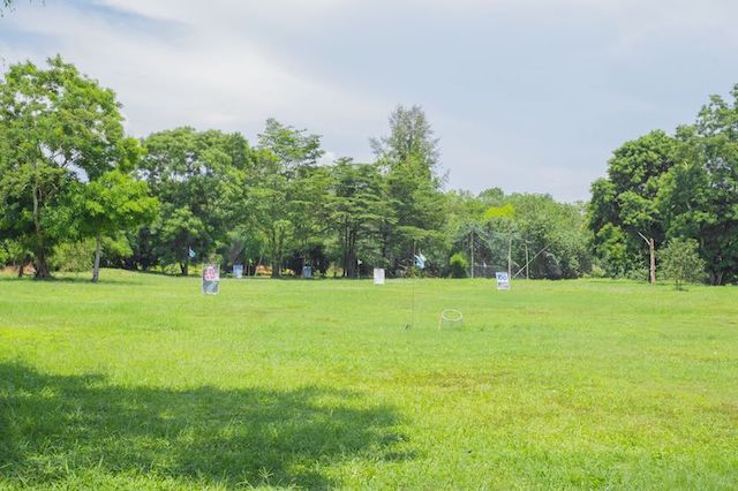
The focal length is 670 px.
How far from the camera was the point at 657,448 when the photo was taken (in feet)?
21.7

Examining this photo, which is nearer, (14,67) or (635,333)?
(635,333)

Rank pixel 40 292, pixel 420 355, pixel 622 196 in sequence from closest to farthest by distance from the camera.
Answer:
1. pixel 420 355
2. pixel 40 292
3. pixel 622 196

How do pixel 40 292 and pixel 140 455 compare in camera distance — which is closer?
pixel 140 455

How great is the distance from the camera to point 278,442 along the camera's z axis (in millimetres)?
6352

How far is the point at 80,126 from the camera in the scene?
36156 mm

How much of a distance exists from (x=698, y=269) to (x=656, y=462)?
40.7m

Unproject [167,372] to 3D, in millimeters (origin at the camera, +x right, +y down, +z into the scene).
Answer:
(-3016, 1910, 9977)

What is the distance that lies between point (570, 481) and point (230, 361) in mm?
7165

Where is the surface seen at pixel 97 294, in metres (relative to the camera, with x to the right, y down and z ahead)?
(-10.86, 1.96, 26.61)

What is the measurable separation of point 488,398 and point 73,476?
541 centimetres

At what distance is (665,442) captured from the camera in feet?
22.7

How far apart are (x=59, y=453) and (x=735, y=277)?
5618 centimetres

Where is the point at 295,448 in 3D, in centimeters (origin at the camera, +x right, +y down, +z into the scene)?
(-68, 189, 618)

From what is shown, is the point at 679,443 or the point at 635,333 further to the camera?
the point at 635,333

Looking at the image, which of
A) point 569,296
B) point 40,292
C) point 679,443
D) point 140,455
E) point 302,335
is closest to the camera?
point 140,455

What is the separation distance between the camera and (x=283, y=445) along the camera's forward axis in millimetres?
6258

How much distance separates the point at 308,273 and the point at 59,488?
59332 mm

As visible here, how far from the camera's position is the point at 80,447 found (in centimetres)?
589

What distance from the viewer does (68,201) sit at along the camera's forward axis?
3578cm

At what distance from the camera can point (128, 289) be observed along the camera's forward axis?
1212 inches

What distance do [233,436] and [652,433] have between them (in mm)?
4463

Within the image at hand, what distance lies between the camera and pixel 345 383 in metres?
9.80
